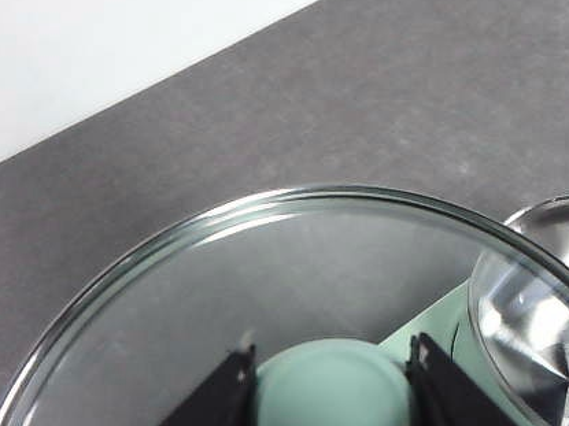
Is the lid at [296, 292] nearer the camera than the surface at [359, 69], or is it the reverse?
Looks like the lid at [296, 292].
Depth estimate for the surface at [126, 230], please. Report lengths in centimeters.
I'd estimate 54.6 cm.
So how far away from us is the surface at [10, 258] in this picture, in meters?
Roughly 0.539 m from the viewpoint.
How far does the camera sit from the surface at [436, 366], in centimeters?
The surface at [436, 366] sits about 10.4 cm away.
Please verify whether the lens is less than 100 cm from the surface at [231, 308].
yes
